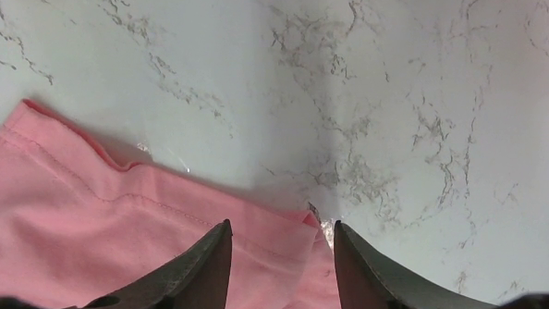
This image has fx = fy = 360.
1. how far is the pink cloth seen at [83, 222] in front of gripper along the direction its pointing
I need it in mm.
19 millimeters.
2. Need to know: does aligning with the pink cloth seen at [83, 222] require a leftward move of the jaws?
Yep.
